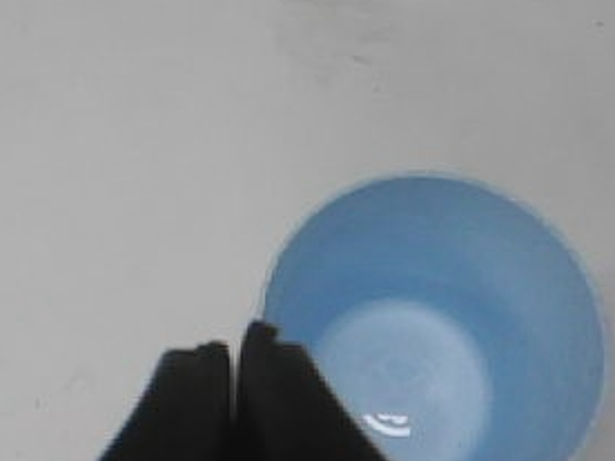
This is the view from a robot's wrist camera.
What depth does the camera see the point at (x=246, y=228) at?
The point at (x=246, y=228) sits about 13.0 in away.
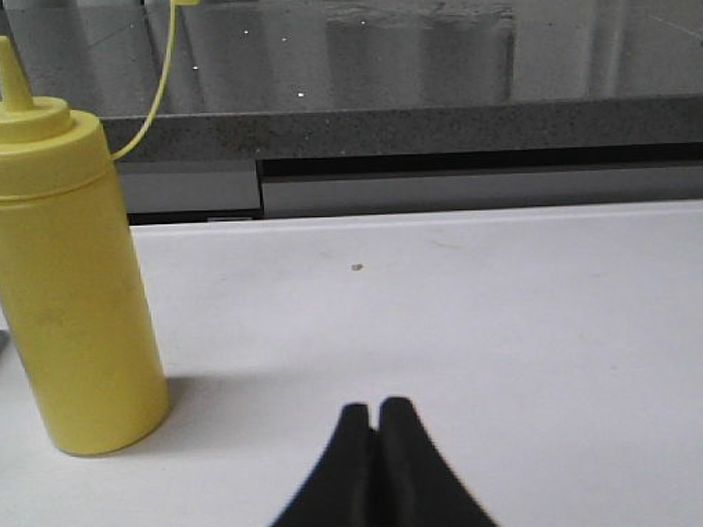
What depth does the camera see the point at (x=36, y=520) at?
The point at (x=36, y=520) sits about 12.5 in away.
